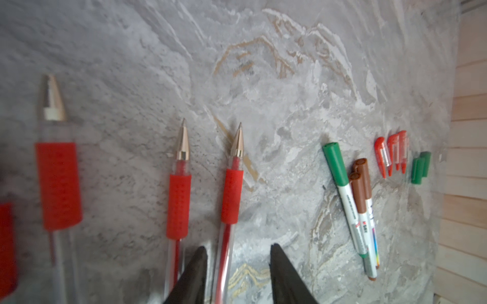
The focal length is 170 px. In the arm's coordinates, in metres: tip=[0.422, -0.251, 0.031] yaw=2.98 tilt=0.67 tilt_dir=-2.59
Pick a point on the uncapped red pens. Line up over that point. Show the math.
Uncapped red pens: pixel (179, 205)
Where the gripper would land: (226, 244)
Offset right in the picture ~ -0.029 m
Offset up in the picture ~ 0.030 m
Picture right, in the arm's axes = (cos(yaw), sin(yaw)) = (cos(2.98), sin(2.98)) = (-0.987, 0.161)
Picture up, in the arm's axes = (-sin(yaw), cos(yaw)) = (-0.161, -0.987)
Move = offset right * picture right + offset up * picture up = -0.029 * (-0.987, 0.161) + 0.030 * (-0.161, -0.987) = (0.024, -0.034) m
Target = tip + move = (0.422, -0.251) + (0.024, -0.034) = (0.446, -0.285) m
Length of the move = sqrt(0.024**2 + (-0.034)**2) = 0.042 m
Lined up to begin with (within 0.02 m)? 0.042 >= 0.02, so no
